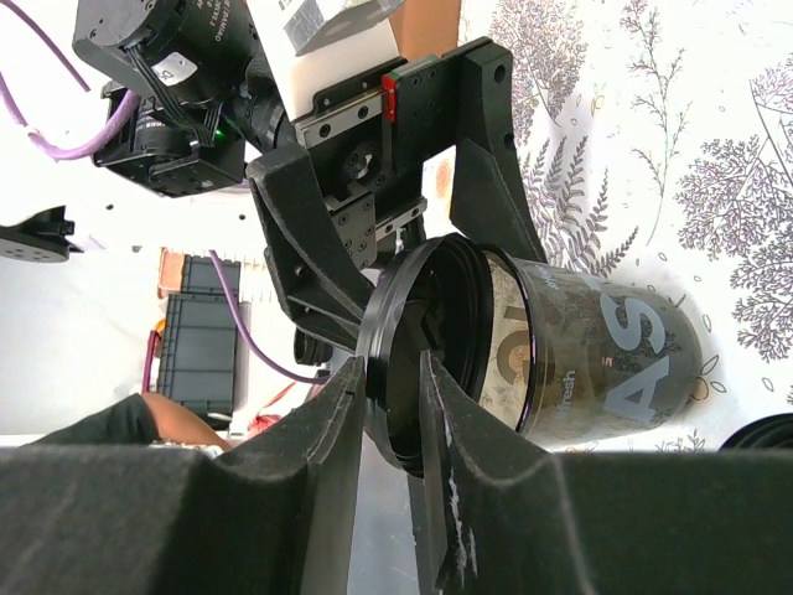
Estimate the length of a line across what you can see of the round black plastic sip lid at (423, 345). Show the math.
Real span ≈ 7.9 cm
Endpoints: (400, 467), (444, 237)
Apparent span = √((444 − 400)² + (467 − 237)²) = 234 px
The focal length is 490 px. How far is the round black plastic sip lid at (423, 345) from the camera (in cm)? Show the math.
Distance from the camera = focal length × real span / apparent span = 490 × 7.9 / 234 = 16.5 cm
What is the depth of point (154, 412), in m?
1.024
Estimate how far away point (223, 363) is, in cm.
237.7
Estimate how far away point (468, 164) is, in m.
0.250
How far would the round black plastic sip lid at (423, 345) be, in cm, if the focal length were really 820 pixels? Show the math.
Distance from the camera = focal length × real span / apparent span = 820 × 7.9 / 234 = 27.7 cm
